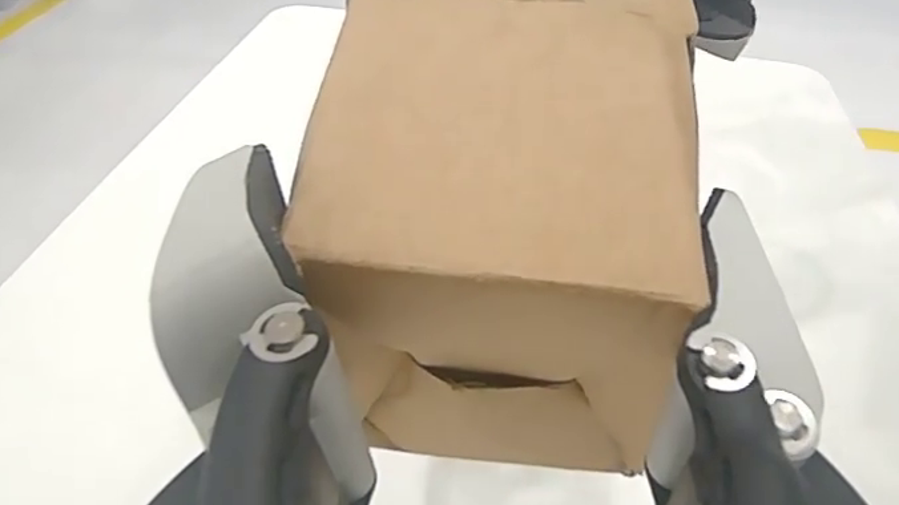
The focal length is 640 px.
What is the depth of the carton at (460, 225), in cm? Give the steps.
Physical size ≈ 6.5 cm
Edges: (286, 219), (700, 235)
Size in pixels = √((700 - 286)² + (235 - 219)²) = 414 px
Depth = focal length · physical size / size in pixels = 640 · 6.5 / 414 = 10.0 cm
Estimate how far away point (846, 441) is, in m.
0.327
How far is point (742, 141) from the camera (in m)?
0.548
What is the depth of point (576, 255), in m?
0.097
